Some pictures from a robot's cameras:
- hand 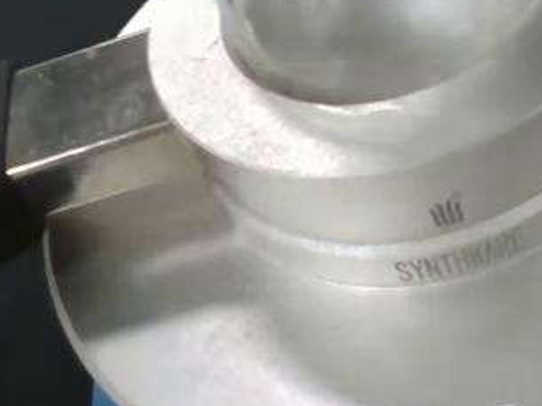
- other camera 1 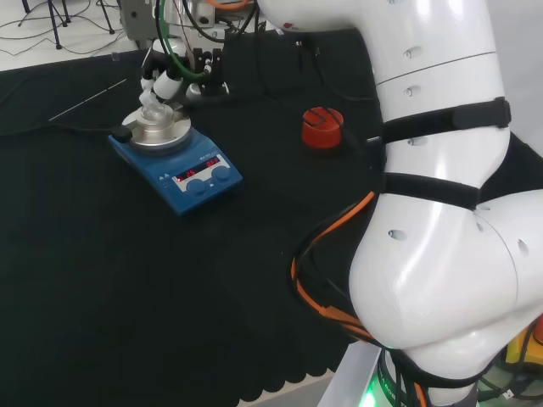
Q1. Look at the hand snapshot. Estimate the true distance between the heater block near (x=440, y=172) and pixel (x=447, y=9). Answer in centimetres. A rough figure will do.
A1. 2

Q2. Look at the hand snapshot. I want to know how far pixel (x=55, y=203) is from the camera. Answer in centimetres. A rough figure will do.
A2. 18

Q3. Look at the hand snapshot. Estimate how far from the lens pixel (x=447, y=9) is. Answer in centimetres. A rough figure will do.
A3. 15

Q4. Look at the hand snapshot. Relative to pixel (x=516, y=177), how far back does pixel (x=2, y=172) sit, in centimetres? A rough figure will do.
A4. 3

